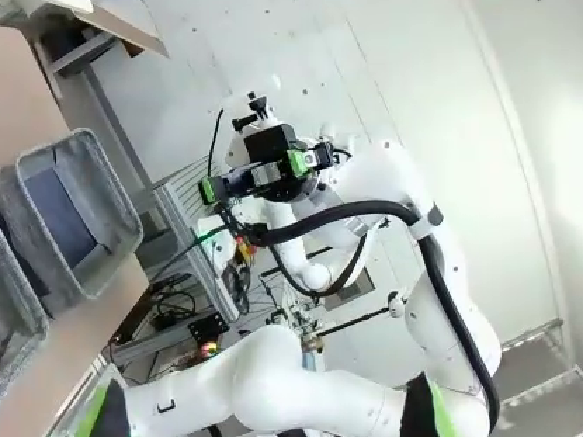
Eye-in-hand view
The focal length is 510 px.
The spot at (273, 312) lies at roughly 2.48 meters from the camera.
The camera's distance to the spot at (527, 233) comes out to 3.69 meters.
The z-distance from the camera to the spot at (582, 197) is 2.82 meters.
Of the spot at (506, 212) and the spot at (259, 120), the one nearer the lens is the spot at (259, 120).
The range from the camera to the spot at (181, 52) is 3.36 meters.
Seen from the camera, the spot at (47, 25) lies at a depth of 2.96 meters.
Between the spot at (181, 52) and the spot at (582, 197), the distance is 2.80 meters.
